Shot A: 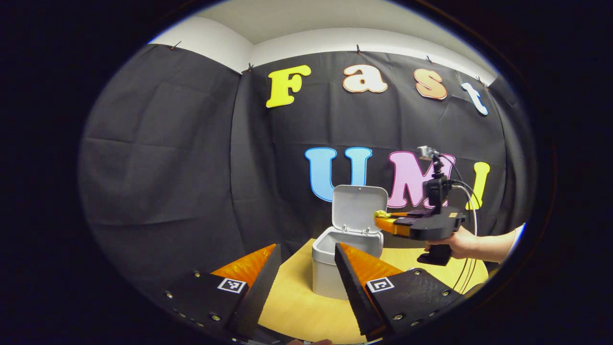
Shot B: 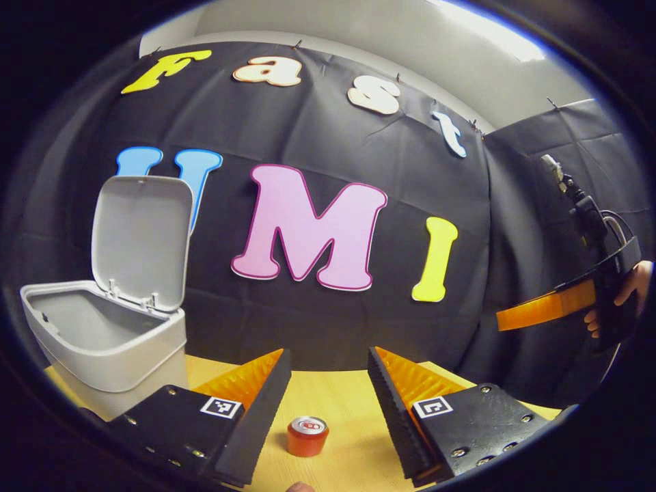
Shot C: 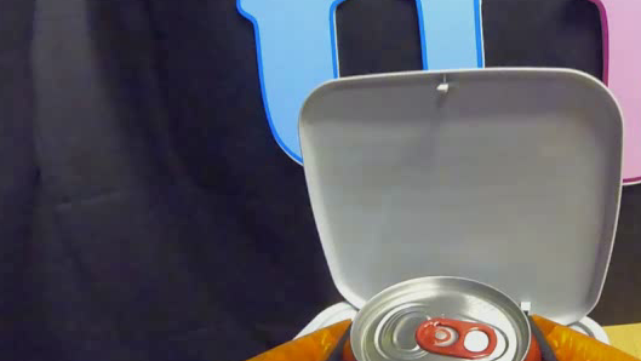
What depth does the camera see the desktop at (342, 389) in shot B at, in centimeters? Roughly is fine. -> about 51 cm
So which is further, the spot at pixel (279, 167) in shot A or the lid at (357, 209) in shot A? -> the spot at pixel (279, 167) in shot A
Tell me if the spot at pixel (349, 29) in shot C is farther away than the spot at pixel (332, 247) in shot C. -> yes
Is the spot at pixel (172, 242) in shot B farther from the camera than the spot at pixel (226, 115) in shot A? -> no
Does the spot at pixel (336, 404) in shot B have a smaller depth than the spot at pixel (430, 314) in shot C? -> no
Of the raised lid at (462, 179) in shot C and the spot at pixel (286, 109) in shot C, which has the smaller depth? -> the raised lid at (462, 179) in shot C
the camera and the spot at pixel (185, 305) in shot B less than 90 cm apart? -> yes
